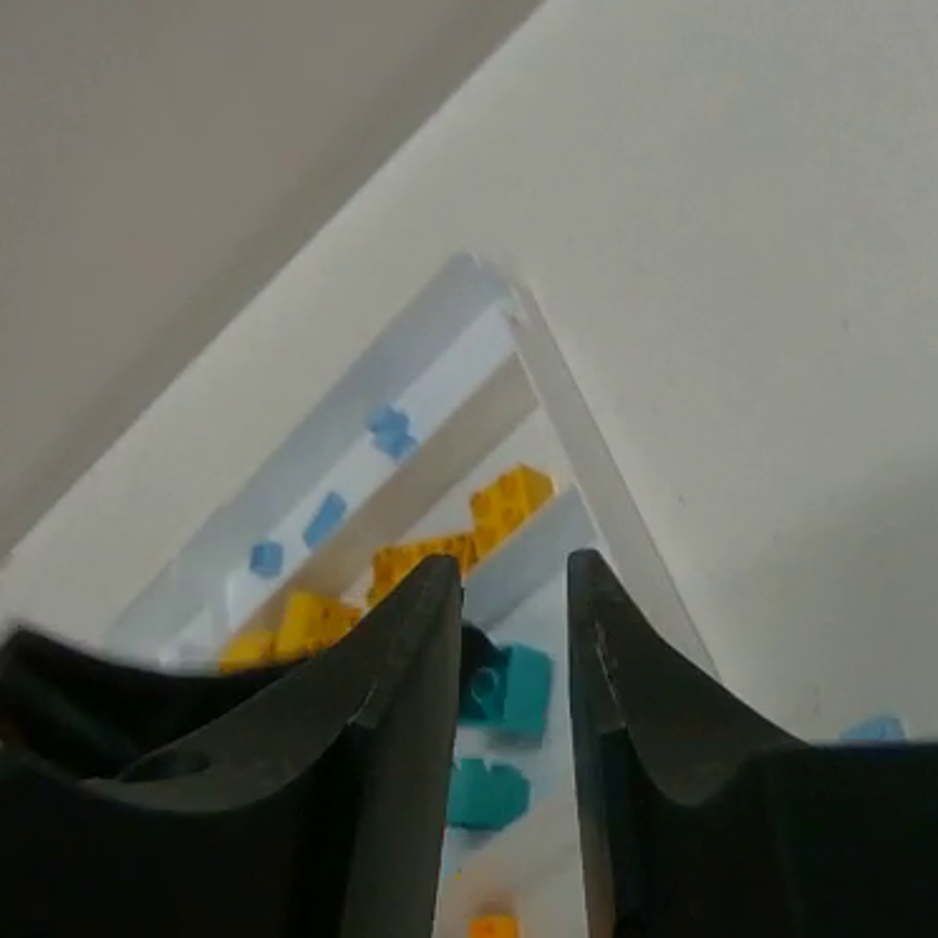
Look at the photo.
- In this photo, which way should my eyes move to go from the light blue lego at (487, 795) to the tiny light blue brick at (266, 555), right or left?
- left
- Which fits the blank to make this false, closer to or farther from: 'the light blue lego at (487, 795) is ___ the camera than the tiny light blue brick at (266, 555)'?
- farther from
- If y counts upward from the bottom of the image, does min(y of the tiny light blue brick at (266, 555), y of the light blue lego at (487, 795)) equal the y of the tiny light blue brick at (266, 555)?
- no
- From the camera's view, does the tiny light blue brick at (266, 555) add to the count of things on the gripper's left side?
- yes
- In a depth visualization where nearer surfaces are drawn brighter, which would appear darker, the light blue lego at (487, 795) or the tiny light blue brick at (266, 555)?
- the tiny light blue brick
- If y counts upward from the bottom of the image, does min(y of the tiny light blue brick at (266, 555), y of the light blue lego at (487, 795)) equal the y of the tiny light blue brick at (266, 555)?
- no
